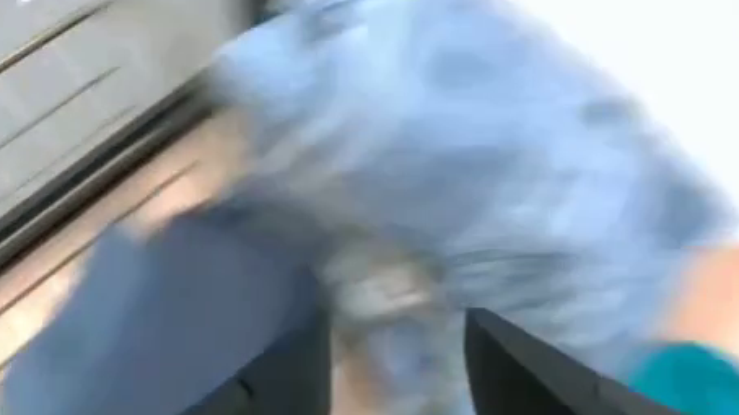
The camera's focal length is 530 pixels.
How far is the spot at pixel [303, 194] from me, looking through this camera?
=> 9.8 inches, roughly.
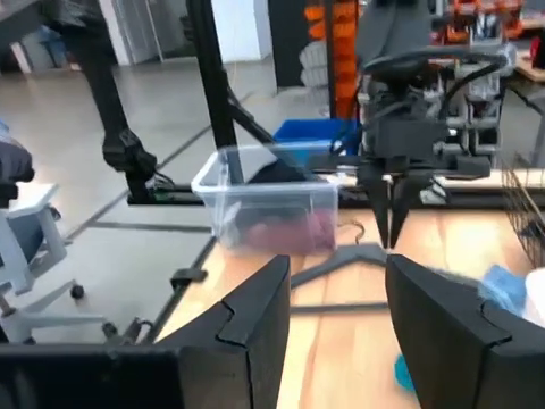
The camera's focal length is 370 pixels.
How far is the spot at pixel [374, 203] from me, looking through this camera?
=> 14.8 inches, roughly.
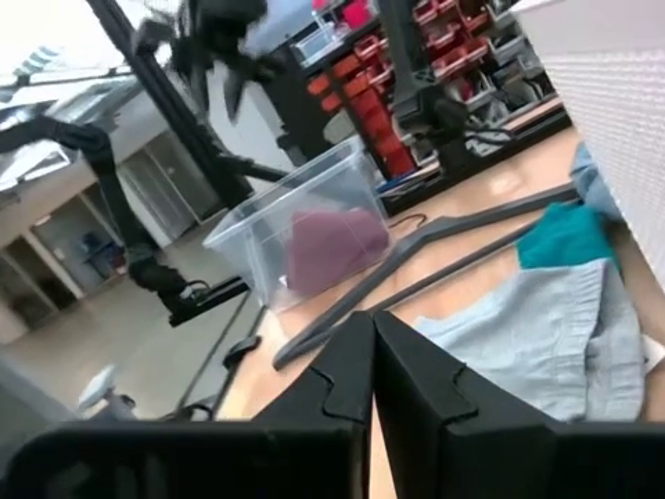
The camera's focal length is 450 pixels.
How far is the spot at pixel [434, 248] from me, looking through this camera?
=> 23.0 inches, roughly.
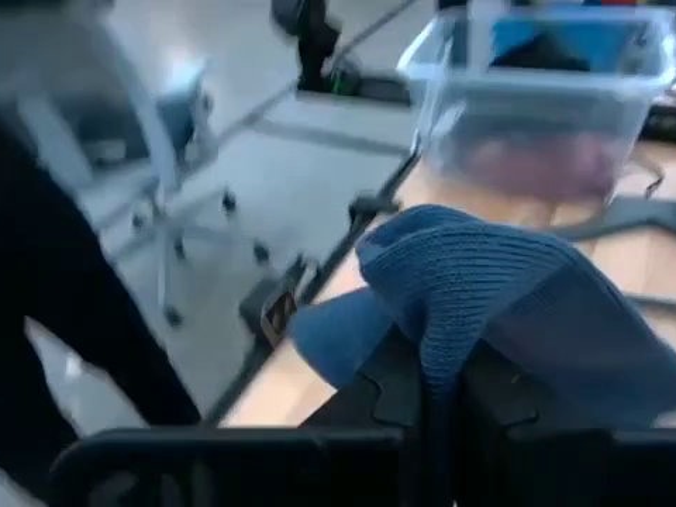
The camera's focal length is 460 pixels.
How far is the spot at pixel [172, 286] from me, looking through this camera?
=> 77.5 inches, roughly.
